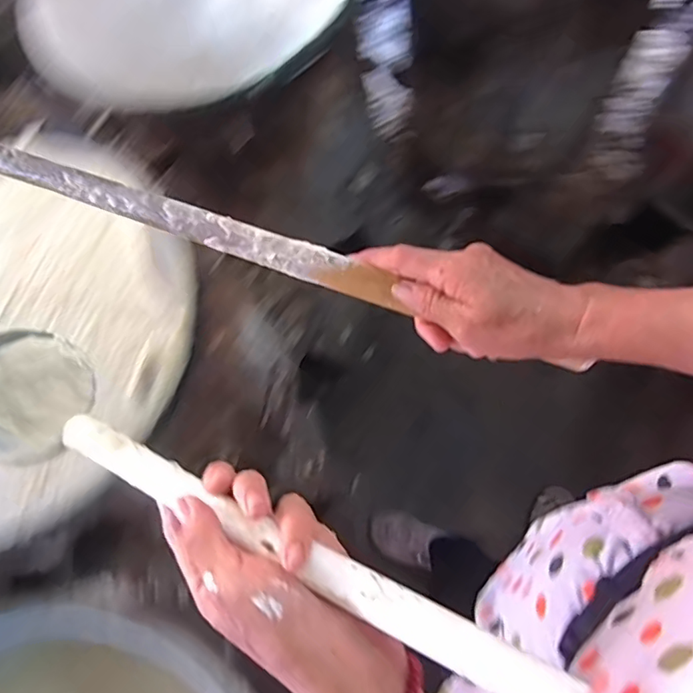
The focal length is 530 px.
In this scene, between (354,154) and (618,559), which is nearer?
(618,559)

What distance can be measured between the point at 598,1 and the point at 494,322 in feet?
1.70

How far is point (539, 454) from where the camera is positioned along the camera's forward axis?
4.105 ft

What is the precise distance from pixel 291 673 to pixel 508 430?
111.3 cm

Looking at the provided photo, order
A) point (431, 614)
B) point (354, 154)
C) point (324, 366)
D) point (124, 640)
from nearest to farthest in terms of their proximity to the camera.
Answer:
point (431, 614), point (124, 640), point (354, 154), point (324, 366)

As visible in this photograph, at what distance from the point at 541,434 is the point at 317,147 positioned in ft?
2.80

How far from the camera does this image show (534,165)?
93.2 centimetres

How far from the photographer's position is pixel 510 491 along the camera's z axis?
4.196 feet

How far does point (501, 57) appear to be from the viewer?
0.69 metres

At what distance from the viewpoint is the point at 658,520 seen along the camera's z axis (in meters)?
0.36

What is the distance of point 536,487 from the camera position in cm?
125.6

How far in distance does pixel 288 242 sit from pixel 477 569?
947mm

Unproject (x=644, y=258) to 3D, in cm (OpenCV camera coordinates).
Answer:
(58.8, -17.4, 106.5)

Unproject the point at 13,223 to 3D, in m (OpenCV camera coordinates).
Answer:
(-0.327, -0.120, 0.517)

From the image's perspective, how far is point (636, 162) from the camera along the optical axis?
93.6 centimetres

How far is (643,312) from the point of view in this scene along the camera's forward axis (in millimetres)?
308

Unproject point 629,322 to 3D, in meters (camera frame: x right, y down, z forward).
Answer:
(0.162, -0.014, 0.309)

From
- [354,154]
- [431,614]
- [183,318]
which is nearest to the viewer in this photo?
[431,614]

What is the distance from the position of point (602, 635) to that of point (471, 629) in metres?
0.10

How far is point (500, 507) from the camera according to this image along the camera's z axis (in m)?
1.28

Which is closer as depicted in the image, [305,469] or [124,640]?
[124,640]

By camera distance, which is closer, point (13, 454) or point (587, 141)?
point (13, 454)

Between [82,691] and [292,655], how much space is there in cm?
58.1
